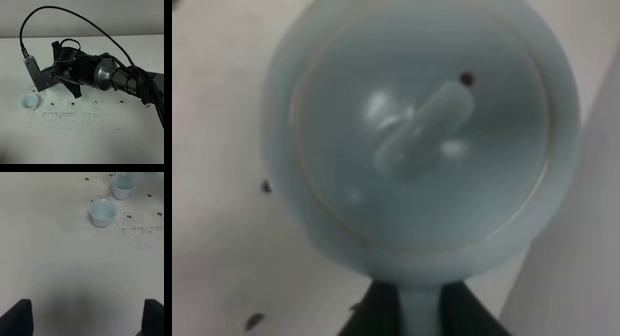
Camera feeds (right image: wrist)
distance from camera to the point at (x=237, y=218): 21 cm
the point at (x=192, y=273) camera range: 21 cm
the point at (x=552, y=25) vs the point at (x=531, y=325) closest: the point at (x=552, y=25)
depth at the point at (x=186, y=113): 18 cm
